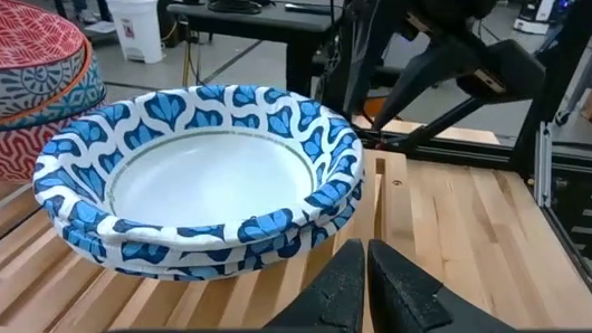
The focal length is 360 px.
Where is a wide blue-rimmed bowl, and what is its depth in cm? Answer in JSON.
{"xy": [268, 114], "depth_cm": 28.8}
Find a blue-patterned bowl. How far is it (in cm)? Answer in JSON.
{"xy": [122, 167], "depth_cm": 24.3}
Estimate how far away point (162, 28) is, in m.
3.746
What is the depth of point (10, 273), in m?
0.205
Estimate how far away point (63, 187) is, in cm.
17.6
